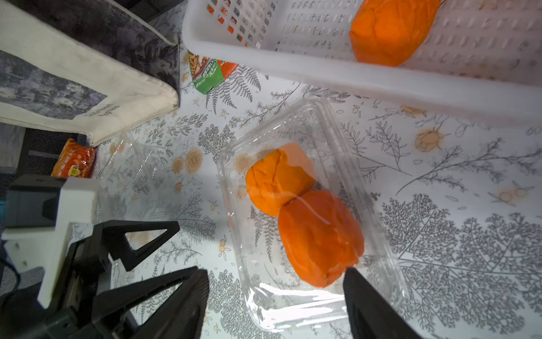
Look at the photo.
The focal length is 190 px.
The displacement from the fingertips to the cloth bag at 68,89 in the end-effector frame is 34.5 cm to the left, 5.9 cm up and 27.4 cm forward.
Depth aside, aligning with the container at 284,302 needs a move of 1.2 cm to the right and 13.9 cm down.
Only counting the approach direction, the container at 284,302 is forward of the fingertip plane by 7.1 cm.
